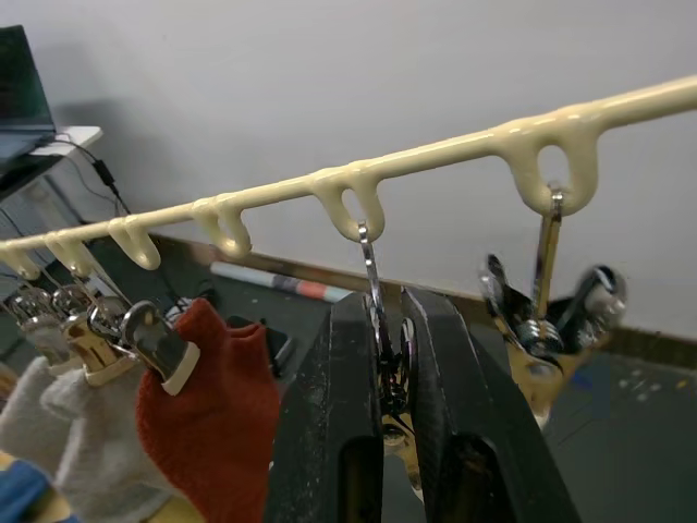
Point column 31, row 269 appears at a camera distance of 0.179 metres.
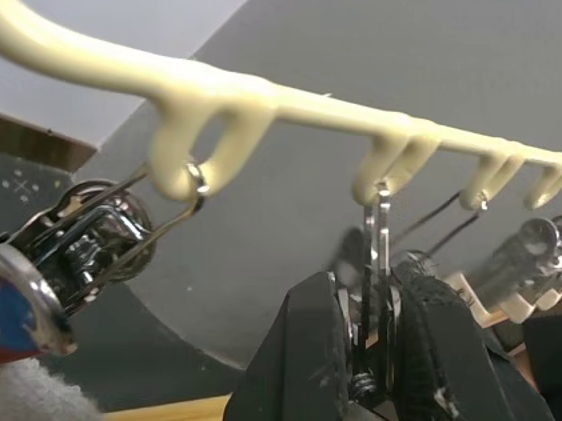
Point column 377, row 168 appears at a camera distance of 0.097 metres.
